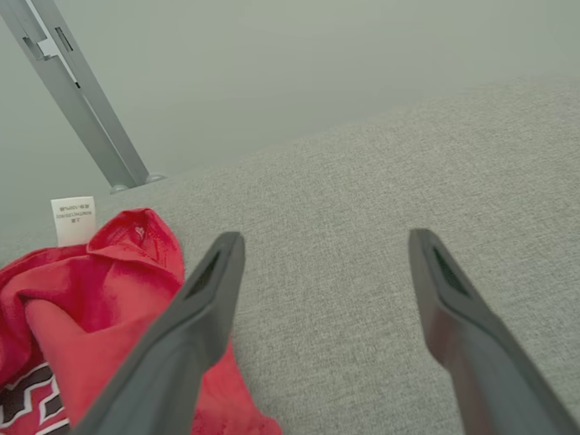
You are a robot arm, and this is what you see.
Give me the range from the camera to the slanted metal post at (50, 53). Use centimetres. 62.8
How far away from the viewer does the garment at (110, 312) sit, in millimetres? 239
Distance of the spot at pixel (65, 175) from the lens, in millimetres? 742
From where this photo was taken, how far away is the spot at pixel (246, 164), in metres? 0.396
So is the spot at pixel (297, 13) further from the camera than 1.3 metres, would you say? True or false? false
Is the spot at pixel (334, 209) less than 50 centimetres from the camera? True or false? true
